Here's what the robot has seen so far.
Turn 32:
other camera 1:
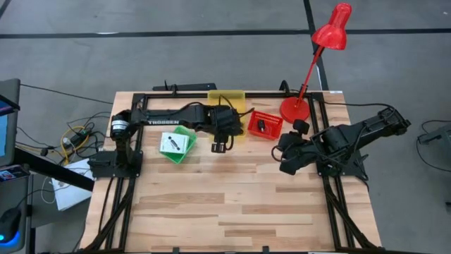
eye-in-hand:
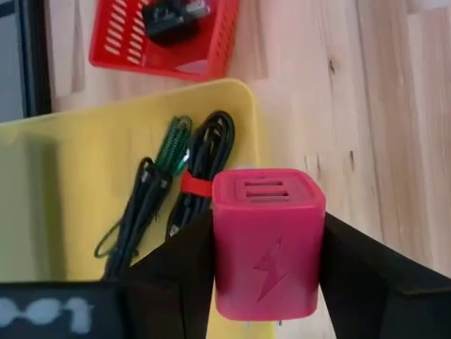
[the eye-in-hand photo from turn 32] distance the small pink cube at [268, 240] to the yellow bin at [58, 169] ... 0.323 m
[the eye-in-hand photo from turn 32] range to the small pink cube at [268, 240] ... 0.082 m
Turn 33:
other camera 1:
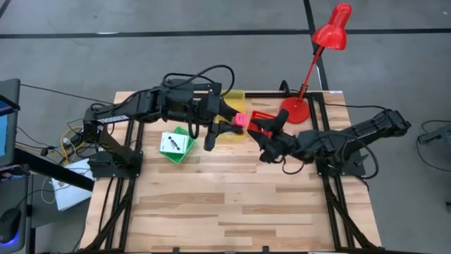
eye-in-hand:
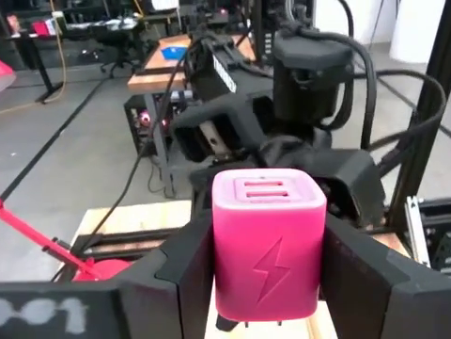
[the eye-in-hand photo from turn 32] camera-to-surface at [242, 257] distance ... 0.084 m
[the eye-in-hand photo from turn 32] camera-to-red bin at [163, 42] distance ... 0.280 m
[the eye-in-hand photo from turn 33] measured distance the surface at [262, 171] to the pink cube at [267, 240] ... 0.026 m
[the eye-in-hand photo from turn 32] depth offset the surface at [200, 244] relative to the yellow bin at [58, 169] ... -0.260 m
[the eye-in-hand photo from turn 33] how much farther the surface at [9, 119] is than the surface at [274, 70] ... 3.503 m
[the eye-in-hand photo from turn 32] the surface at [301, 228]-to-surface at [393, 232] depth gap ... 0.147 m
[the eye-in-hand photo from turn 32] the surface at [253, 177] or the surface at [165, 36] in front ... The surface at [253, 177]
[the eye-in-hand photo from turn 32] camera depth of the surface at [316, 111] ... 0.250 m
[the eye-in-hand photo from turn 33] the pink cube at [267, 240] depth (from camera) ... 0.083 m
